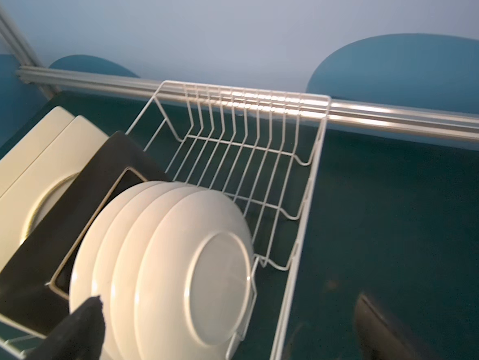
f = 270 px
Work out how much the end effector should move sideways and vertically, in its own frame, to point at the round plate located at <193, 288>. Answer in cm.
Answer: 2.8 left; 15.1 down
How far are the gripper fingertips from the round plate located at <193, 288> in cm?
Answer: 19.9
